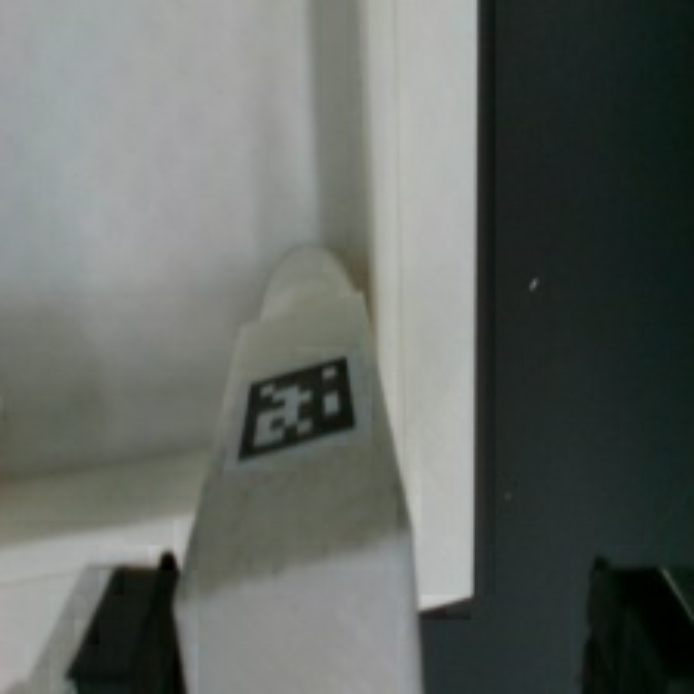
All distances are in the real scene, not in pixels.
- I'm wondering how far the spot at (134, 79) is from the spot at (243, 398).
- 77 millimeters.
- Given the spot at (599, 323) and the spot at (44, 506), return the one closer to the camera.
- The spot at (44, 506).
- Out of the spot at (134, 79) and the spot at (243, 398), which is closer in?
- The spot at (243, 398).
